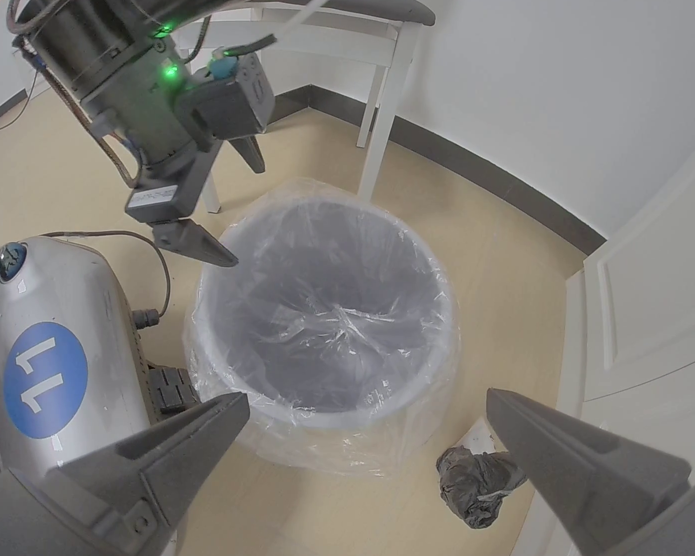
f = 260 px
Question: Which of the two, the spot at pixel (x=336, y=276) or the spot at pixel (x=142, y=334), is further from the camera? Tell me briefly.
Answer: The spot at pixel (x=142, y=334), by depth.

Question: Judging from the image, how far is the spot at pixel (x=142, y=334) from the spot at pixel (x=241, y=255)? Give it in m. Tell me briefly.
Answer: About 0.324 m apart.

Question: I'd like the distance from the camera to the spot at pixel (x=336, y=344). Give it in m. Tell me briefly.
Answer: 0.301 m or so.

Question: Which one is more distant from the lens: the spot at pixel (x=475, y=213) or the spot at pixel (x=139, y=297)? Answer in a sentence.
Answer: The spot at pixel (x=475, y=213) is further away.

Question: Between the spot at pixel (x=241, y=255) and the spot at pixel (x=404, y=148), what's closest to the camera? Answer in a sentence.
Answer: The spot at pixel (x=241, y=255) is closer.

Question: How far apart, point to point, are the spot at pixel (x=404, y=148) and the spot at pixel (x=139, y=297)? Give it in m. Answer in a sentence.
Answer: My estimate is 0.858 m.

